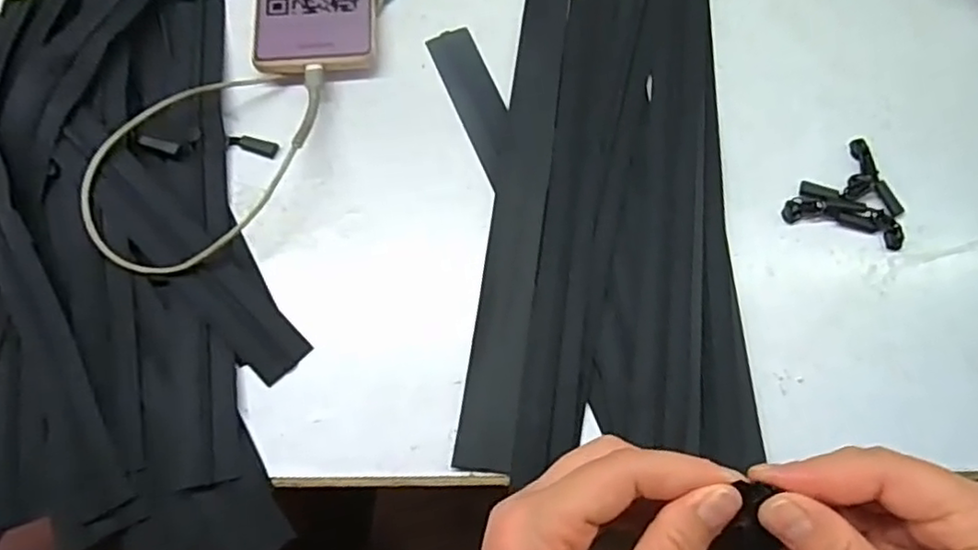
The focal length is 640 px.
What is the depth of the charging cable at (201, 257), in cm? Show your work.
Edge pixels: (92, 244), (323, 69)
Actual span ≈ 17.4 cm
Apparent span = √((323 - 92)² + (244 - 69)²) = 290 px
Depth = focal length × actual span / apparent span = 640 × 17.4 / 290 = 38.4 cm
